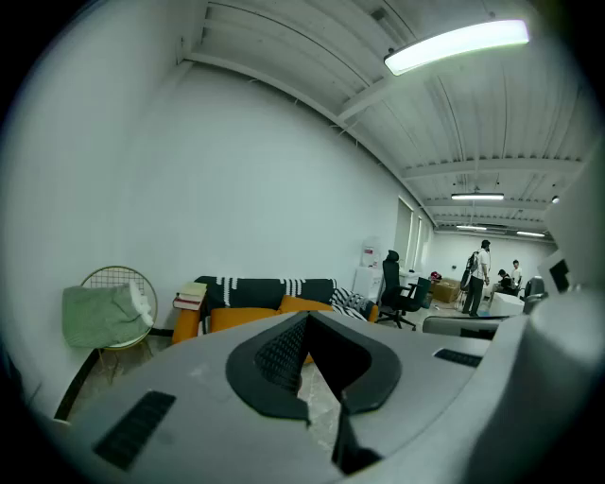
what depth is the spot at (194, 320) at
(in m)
Around 0.663 m.
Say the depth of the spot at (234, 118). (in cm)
It's roughly 104.5 cm from the lens.
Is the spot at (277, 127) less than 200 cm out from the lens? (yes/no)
yes
